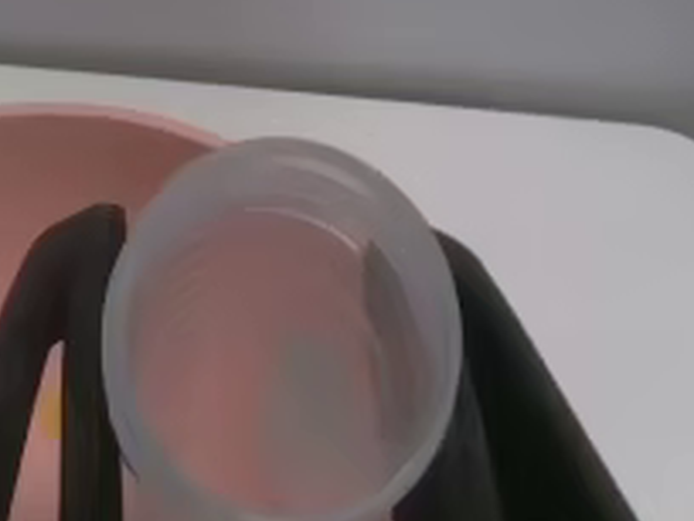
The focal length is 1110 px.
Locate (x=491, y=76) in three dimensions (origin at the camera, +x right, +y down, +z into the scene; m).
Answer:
(0.037, -0.050, 0.313)

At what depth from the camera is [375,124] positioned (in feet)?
1.022

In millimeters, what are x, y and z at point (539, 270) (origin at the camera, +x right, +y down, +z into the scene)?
(48, 3, 300)

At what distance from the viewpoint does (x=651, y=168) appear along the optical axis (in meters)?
0.320

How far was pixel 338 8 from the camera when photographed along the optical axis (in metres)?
0.286

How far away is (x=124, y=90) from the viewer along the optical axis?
0.304 meters

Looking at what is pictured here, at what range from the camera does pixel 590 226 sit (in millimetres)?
309

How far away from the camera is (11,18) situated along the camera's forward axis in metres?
0.289

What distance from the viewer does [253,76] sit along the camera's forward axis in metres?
0.312

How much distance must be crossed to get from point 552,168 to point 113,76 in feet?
0.404

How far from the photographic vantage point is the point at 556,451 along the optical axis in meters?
0.093

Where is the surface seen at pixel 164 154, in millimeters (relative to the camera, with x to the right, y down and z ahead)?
(-37, -21, 219)

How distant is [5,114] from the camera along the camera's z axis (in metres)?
0.213

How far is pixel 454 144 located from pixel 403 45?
0.031m
